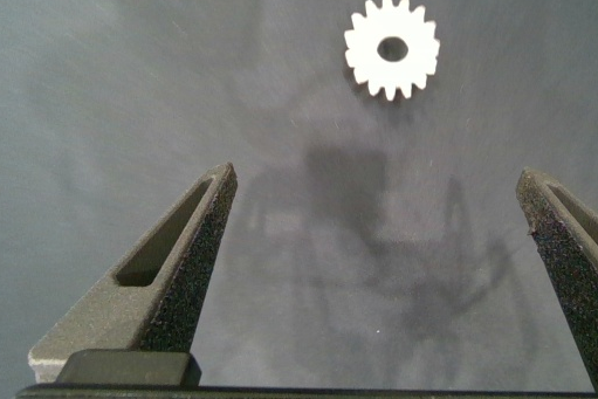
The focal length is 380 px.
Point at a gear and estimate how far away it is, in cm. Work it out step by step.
Pixel: (390, 34)
Endpoints: (345, 39), (436, 55)
Size in pixels = sqrt((436 - 345)^2 + (55 - 39)^2) = 92 px
Physical size ≈ 4.2 cm
Depth = focal length * physical size / size in pixels = 380 * 4.2 / 92 = 17.3 cm
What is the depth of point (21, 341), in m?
0.183
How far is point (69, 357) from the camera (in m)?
0.063
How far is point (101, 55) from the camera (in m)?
0.178
